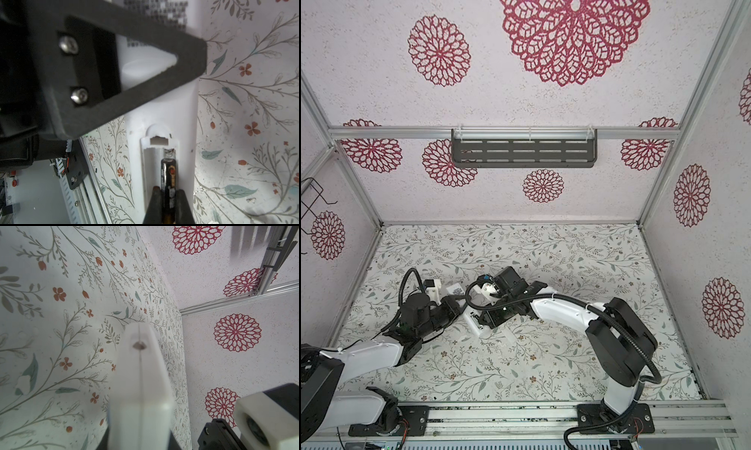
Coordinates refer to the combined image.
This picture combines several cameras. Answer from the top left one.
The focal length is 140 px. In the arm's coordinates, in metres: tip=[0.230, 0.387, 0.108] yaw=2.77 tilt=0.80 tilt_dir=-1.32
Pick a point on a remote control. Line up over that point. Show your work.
Remote control: pixel (187, 127)
Going straight down, the gripper lands at: (204, 172)
Error right in the picture ≈ 0.019 m (measured parallel to the ground, though from here the point appears left of the landing spot)
Error up in the picture ≈ 0.044 m
Picture right, in the arm's axes = (cos(yaw), sin(yaw)) = (cos(2.77), sin(2.77)) = (-0.932, 0.363)
Picture up, in the arm's axes = (-sin(yaw), cos(yaw)) = (-0.363, -0.932)
Move = error right * picture right + error up * picture up = 0.019 * (-0.932, 0.363) + 0.044 * (-0.363, -0.932) = (-0.034, -0.034) m
New position = tip + move = (0.230, 0.387) + (-0.034, -0.034) = (0.196, 0.353) m
Length of the move = sqrt((-0.034)^2 + (-0.034)^2) = 0.048 m
Lined up before moving (within 0.02 m)? 0.048 >= 0.02, so no
